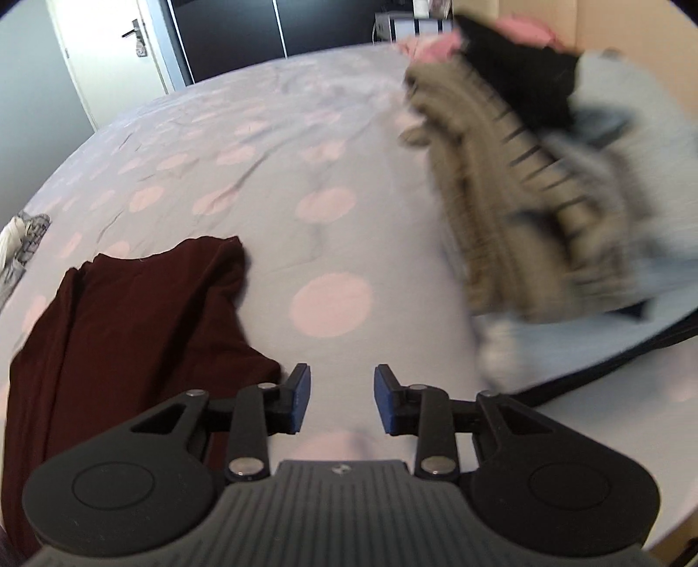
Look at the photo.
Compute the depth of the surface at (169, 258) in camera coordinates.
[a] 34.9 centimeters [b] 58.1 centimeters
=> a
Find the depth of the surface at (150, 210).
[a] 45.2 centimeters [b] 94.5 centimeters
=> a
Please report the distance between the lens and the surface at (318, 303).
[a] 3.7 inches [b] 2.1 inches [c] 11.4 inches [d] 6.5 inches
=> c
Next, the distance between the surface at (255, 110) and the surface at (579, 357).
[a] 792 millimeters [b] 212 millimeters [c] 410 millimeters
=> a
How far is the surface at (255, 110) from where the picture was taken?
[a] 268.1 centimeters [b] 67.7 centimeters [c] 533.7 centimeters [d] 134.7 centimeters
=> b
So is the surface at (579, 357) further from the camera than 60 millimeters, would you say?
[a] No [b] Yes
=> b
